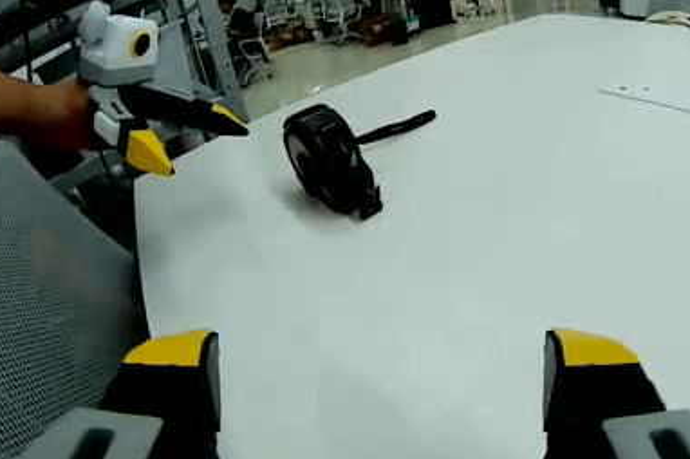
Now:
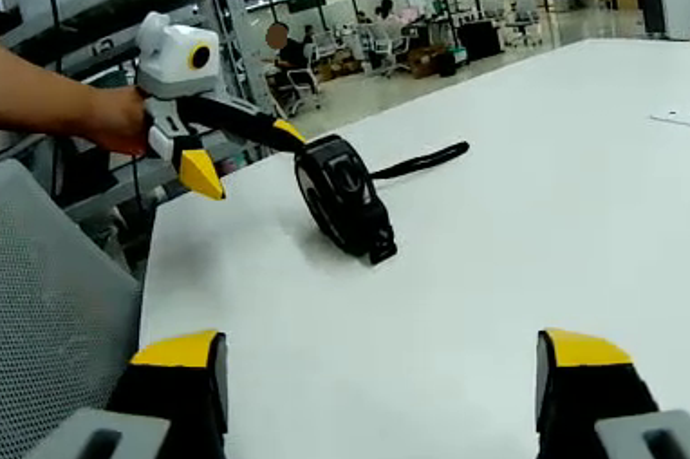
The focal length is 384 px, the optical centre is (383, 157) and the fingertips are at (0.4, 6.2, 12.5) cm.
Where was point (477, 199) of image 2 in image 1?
[449, 162]
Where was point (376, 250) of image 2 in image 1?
[364, 207]
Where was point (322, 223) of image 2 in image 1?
[310, 185]
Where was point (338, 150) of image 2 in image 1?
[328, 118]
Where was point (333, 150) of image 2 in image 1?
[324, 118]
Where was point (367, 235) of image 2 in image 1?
[355, 195]
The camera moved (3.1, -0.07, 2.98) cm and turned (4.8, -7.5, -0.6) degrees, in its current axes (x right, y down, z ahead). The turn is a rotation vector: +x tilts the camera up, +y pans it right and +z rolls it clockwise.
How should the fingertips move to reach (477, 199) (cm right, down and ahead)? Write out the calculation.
Same point in image 1: (449, 162)
Lens distortion: small
Corrected for the turn = (449, 162) rotated by (-4.8, 7.5, 0.6) degrees = (503, 196)
Parallax in x = 503 - 477 = 26 px
Pixels from centre = 503 - 383 = 120 px
Depth = (focal length * move right - pixels from centre * move ahead) / parallax = (384 * 3.1 - 120 * 2.98) / 26 = (1190.4 - 357.6) / 26 = 832.8 / 26 = 32.0 cm
Right of the camera ~ 8.1 cm
Down from the camera ~ 3.6 cm
Offset = (right, down, depth) - fingertips = (8.1, 3.6, 32.0) - (0.4, 6.2, 12.5) = (7.7, -2.6, 19.5) cm
If I closed now, would that point be between the fingertips? no
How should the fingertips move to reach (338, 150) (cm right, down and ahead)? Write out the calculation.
Same point in image 1: (328, 118)
Lens distortion: small
Corrected for the turn = (328, 118) rotated by (-4.8, 7.5, 0.6) degrees = (379, 150)
Parallax in x = 379 - 338 = 41 px
Pixels from centre = 379 - 383 = -4 px
Depth = (focal length * move right - pixels from centre * move ahead) / parallax = (384 * 3.1 - (-4) * 2.98) / 41 = (1190.4 - (-11.92)) / 41 = 1202.32 / 41 = 29.3 cm
Right of the camera = (x - centre x) * depth / focal length = (338 - 383) * 29.3 / 384 = -3.4 cm
Down from the camera = (y - centre y) * depth / focal length = (150 - 157) * 29.3 / 384 = -0.5 cm
Offset = (right, down, depth) - fingertips = (-3.4, -0.5, 29.3) - (0.4, 6.2, 12.5) = (-3.8, -6.7, 16.8) cm
If I closed now, would that point be between the fingertips? no
